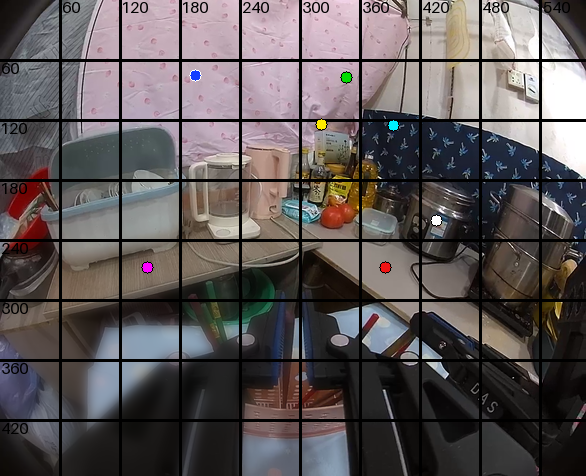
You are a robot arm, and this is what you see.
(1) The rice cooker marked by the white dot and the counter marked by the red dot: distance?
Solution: approx 245 mm
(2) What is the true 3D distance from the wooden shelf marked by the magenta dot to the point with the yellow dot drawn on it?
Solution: Around 980 mm, point to point.
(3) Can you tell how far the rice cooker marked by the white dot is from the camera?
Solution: I'd estimate 636 mm.
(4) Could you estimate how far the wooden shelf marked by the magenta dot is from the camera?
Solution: 461 mm or so.
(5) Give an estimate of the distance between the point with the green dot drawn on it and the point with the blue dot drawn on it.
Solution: Roughly 692 mm in a straight line.
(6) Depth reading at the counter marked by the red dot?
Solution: Looks like 638 mm.
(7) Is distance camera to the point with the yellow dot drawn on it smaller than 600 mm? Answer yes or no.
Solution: no
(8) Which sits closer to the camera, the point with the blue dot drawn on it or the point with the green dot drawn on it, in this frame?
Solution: The point with the blue dot drawn on it, I think.
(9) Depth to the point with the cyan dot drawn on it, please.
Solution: 950 mm, roughly.
